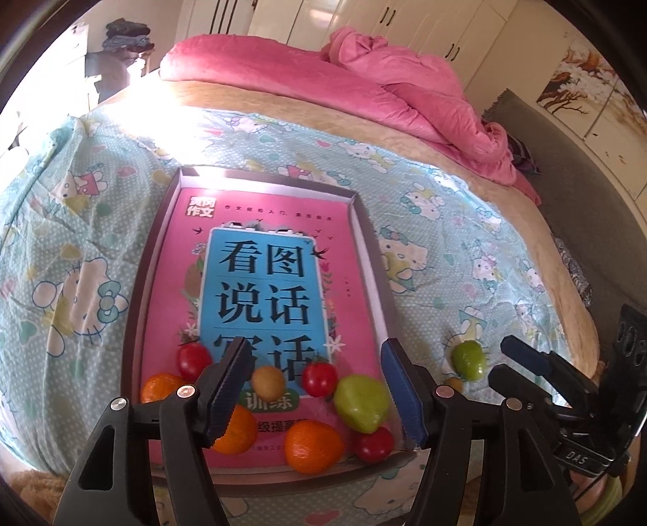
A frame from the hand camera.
Does the surface at (437, 215) or the surface at (416, 389) sit farther from the camera? -> the surface at (437, 215)
How much distance separates the camera from the surface at (369, 475)? -> 5.5 inches
If you measured straight from the surface at (325, 346) to the surface at (161, 154) with a ruler, what would you get? -> 13.2 inches
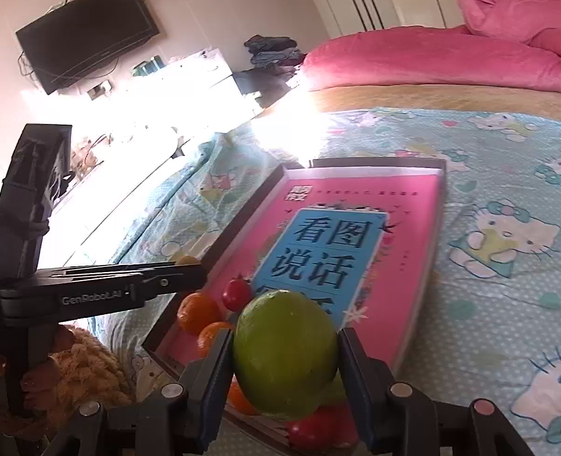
Does the surface at (235, 276) or the surface at (293, 142) sit farther from the camera? -> the surface at (293, 142)
How much distance separates the camera from the surface at (349, 130)? -> 18.9 inches
If you measured straight from the surface at (191, 120) to the surface at (293, 142) with a ruler, what would you get? -> 41.5 inches
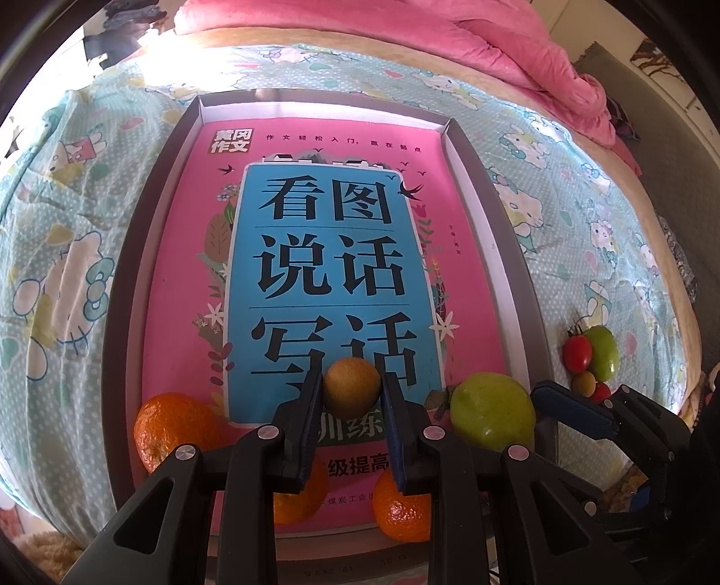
Does the surface at (246, 401) or the surface at (499, 309) sit farther from the camera? -> the surface at (499, 309)
How much distance separates the camera from the surface at (142, 214)? -> 4.5 inches
If you measured straight from the surface at (301, 294) to the surface at (573, 340) with a ruler, what would you get? -> 8.4 inches
